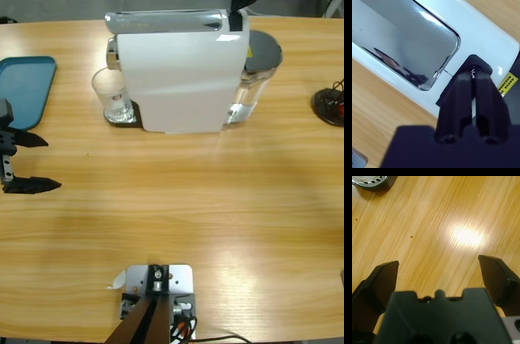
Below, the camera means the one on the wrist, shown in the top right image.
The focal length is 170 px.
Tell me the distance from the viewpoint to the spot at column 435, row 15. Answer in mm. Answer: The camera is 122 mm from the spot at column 435, row 15.
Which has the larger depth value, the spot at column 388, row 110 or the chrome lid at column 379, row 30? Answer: The spot at column 388, row 110 is the more distant one.
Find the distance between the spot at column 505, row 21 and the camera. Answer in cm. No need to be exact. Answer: The camera is 30 cm from the spot at column 505, row 21.
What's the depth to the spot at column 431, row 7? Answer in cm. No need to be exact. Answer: 12 cm, roughly.
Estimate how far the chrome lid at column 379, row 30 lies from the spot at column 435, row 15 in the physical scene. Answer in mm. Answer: approx 41 mm
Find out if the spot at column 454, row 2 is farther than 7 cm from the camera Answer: Yes
